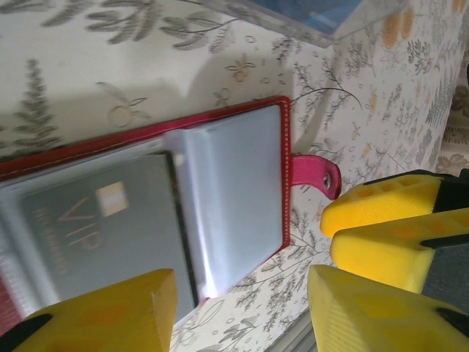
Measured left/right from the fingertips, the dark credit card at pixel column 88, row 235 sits 2.1 inches to the left.
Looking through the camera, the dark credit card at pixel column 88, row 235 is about 3.9 inches away.
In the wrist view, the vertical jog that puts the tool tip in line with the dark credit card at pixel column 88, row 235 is 0.4 inches up.
